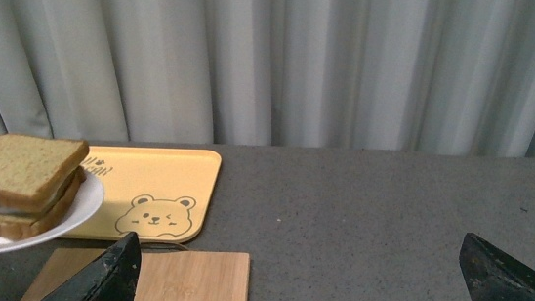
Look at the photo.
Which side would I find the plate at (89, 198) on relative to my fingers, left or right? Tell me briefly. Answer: From what I can see, left.
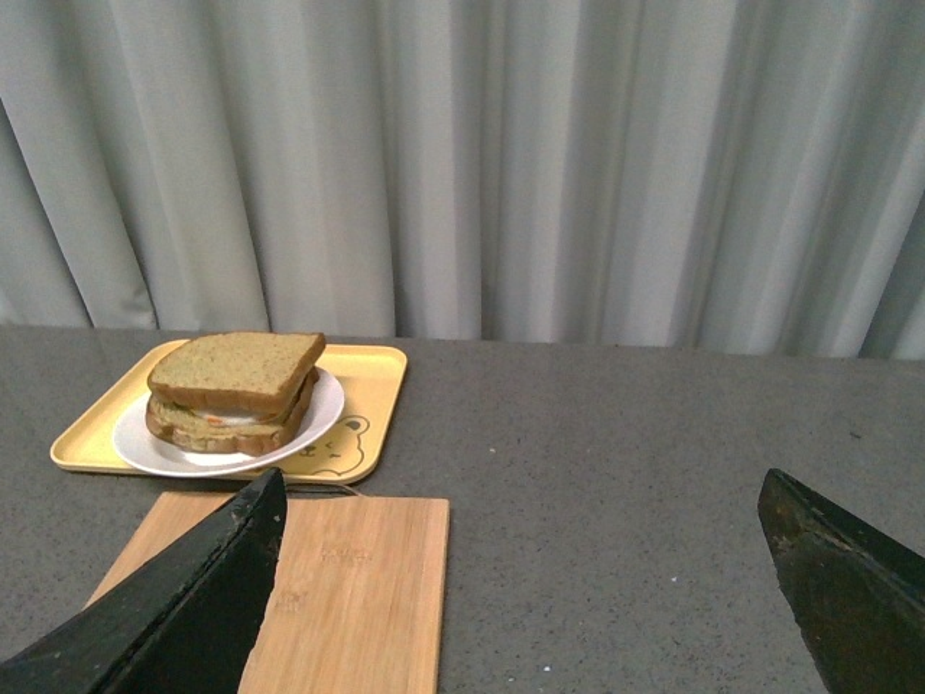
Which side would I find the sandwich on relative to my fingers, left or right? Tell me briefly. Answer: From what I can see, left.
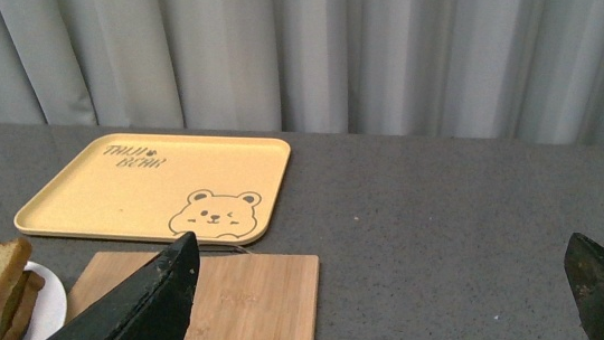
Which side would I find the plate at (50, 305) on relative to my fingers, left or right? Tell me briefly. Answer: From what I can see, left.
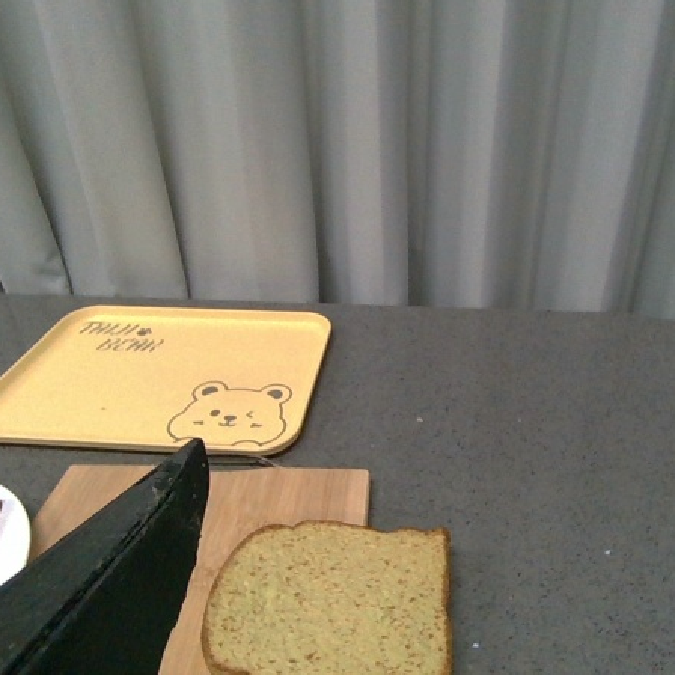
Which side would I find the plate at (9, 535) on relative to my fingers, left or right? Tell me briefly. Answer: From what I can see, left.
